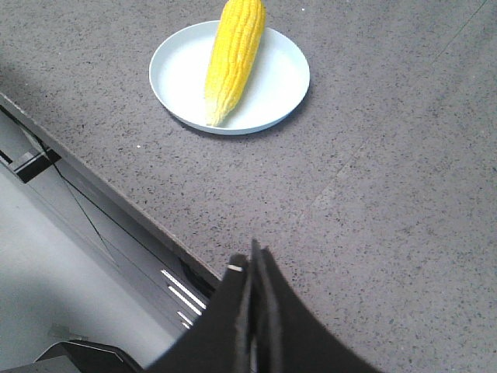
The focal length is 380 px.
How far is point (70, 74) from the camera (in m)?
0.451
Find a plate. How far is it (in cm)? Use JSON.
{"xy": [276, 85], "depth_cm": 45.3}
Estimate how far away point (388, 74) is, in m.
0.480
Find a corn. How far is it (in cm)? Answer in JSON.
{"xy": [241, 27], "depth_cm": 42.7}
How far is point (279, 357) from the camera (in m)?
0.065
